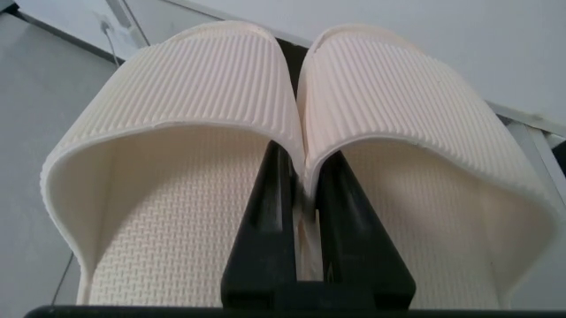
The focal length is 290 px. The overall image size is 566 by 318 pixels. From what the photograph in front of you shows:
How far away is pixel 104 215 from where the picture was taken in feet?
0.661

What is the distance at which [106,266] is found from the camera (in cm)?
17.5

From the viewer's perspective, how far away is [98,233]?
0.195 m

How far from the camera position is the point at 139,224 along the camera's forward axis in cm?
19.1

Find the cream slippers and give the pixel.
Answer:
(195,97)

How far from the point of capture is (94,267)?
182 millimetres

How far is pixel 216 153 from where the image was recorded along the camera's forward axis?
211 millimetres

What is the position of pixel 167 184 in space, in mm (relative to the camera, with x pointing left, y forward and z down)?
(76, 197, 18)

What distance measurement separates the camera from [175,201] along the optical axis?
0.607 ft

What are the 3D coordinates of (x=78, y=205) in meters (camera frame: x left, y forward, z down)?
(0.126, 0.181, 0.030)

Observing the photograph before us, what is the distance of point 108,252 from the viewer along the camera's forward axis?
18.5 cm
